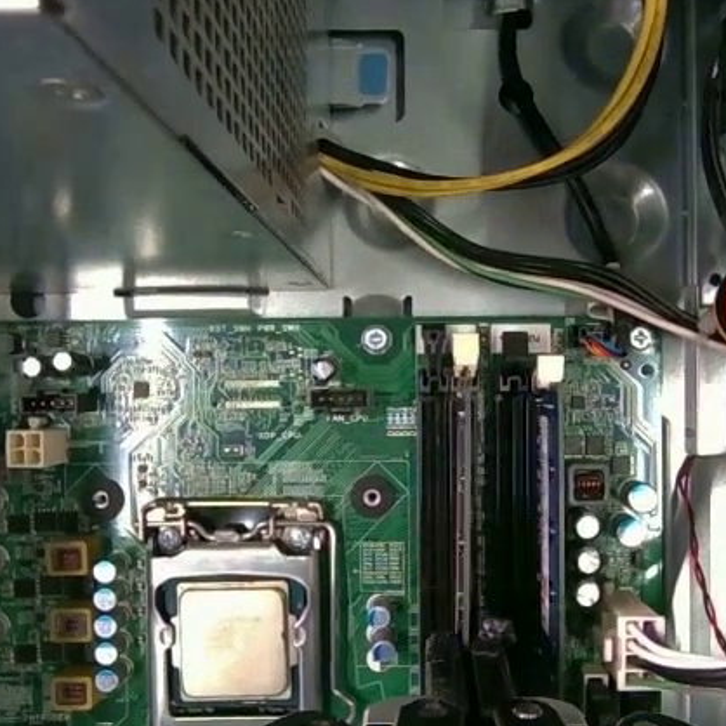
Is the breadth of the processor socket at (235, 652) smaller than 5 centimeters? Yep
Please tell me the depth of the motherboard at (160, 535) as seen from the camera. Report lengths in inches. Around 7.4 inches.
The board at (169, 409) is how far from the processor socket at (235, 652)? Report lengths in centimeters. My estimate is 6.9 centimeters.
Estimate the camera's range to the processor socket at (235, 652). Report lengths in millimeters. 185 millimeters.
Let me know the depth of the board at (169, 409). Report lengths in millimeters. Looks like 190 millimeters.
